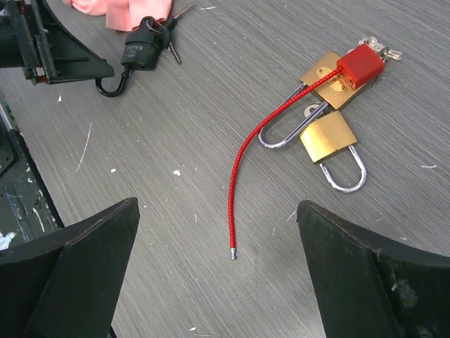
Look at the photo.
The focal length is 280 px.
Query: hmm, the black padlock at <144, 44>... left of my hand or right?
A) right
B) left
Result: B
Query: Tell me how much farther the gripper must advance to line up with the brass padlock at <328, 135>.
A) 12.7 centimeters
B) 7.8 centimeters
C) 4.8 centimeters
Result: A
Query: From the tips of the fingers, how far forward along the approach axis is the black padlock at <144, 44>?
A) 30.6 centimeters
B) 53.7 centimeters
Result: A
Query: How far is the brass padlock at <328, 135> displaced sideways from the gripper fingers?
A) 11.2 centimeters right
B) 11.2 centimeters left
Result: A
